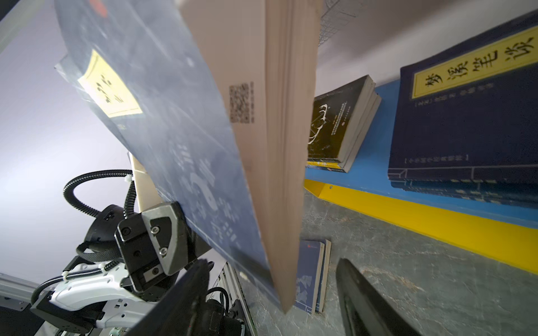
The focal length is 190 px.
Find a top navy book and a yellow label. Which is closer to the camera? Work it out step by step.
Top navy book: at (466, 134), depth ≈ 16.2 cm
Yellow label: at (101, 82), depth ≈ 10.7 cm
Compare the depths: 10.7 < 16.2
Closer: yellow label
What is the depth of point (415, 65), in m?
0.22
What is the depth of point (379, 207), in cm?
38.3
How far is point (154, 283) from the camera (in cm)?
18.1
